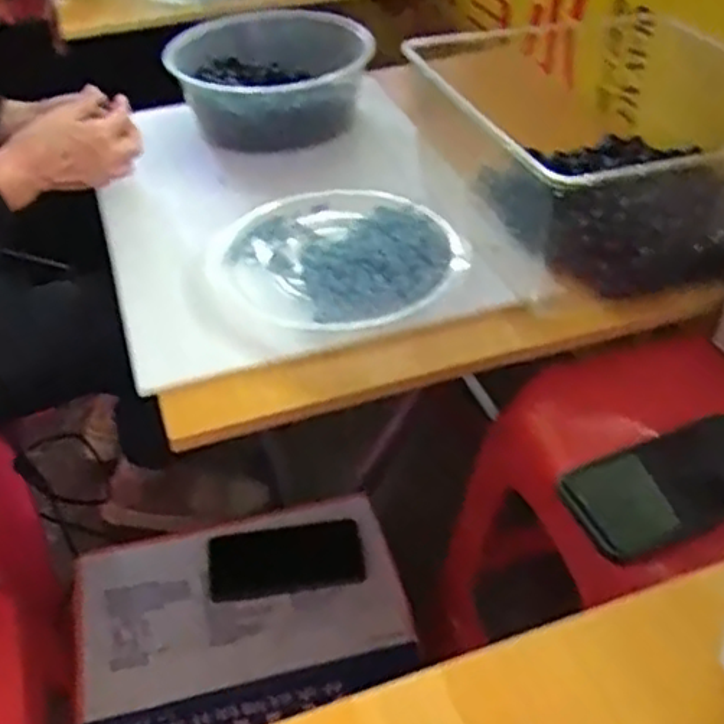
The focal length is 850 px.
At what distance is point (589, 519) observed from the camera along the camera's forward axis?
612 millimetres

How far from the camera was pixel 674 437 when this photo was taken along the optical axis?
2.148 feet

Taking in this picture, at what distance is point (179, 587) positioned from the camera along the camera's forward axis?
907 millimetres

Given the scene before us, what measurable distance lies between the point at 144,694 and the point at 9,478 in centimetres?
27.3

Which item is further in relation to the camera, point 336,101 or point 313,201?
point 336,101

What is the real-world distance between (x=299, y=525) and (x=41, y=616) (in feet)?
1.020

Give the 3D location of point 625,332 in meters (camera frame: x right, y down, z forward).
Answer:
(0.225, -0.026, 0.731)

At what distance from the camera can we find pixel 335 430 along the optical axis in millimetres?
1234

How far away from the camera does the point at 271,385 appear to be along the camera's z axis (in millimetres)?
664

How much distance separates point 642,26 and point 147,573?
0.813 m

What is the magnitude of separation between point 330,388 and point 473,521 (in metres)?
0.209

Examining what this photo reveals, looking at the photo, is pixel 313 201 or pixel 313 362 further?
pixel 313 201

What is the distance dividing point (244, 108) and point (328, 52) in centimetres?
17.1

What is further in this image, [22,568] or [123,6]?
[123,6]

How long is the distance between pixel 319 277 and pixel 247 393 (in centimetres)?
14.8

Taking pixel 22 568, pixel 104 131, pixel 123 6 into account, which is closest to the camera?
pixel 104 131

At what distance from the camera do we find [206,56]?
3.336 ft

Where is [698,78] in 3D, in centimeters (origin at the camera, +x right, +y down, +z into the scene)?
(36.7, -30.9, 92.3)

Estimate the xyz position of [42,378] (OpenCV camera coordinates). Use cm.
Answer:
(-31.8, 1.6, 83.6)

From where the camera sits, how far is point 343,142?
1.035 m

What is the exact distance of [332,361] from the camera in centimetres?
69.9

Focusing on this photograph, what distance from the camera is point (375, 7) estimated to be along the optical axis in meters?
1.508

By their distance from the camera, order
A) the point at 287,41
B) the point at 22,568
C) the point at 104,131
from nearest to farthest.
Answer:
the point at 104,131, the point at 22,568, the point at 287,41
